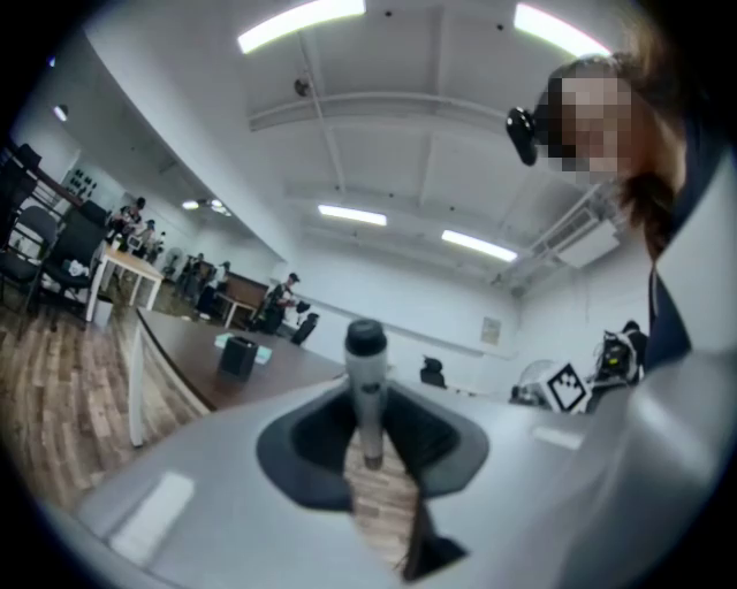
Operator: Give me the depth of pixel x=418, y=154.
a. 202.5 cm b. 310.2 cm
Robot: a
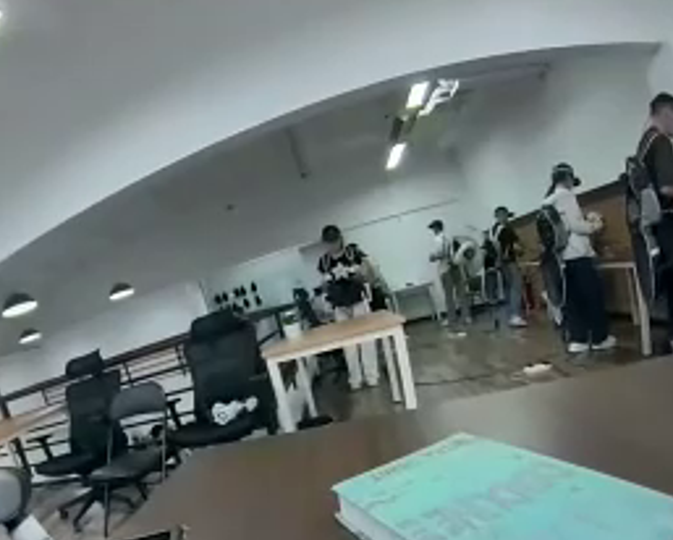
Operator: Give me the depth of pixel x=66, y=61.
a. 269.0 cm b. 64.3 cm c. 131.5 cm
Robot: a
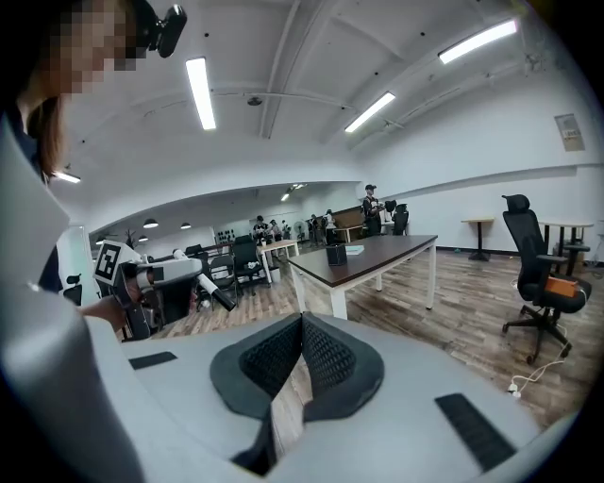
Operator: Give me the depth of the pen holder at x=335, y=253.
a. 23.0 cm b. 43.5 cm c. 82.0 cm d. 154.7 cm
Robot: c
